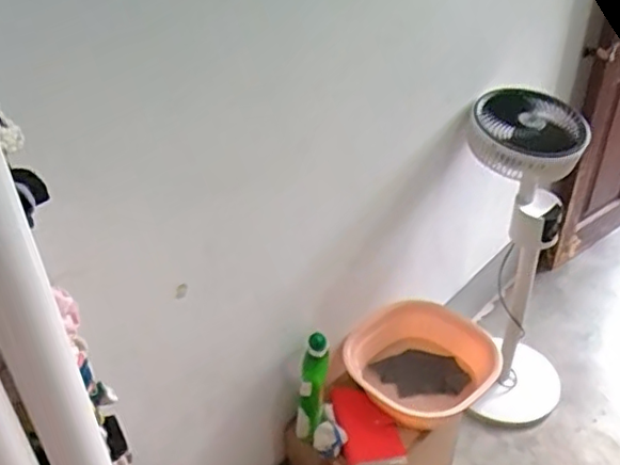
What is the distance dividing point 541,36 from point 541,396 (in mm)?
910

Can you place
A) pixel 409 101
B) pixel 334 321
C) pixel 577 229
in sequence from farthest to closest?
pixel 577 229
pixel 334 321
pixel 409 101

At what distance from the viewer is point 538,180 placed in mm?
1405

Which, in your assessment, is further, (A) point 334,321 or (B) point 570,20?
(B) point 570,20

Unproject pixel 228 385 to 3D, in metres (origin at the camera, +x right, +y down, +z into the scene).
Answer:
(-0.133, 0.251, 1.064)

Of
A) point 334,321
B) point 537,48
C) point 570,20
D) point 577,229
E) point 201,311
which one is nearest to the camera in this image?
point 201,311

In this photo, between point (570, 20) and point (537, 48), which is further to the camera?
point (570, 20)

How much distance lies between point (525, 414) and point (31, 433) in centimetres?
131.8

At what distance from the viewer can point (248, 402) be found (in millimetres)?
1125

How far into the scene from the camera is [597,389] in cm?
176.3

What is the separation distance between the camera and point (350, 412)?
4.135 ft

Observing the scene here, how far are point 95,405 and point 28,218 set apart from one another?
25.9cm

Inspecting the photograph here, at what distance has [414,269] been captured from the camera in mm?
1497

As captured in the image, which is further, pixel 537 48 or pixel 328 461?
pixel 537 48

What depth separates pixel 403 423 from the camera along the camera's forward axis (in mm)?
1247

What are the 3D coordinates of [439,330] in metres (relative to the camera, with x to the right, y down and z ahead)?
(0.269, 0.204, 1.355)

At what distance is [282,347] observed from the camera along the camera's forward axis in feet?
3.766

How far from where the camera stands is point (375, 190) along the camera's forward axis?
3.882 ft

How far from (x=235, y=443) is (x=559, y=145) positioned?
0.875 metres

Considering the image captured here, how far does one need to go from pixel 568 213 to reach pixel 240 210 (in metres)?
1.524

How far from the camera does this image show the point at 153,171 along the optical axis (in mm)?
713

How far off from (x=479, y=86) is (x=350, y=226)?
45.2cm

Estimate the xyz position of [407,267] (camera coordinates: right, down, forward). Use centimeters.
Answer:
(21.8, 7.8, 146.0)
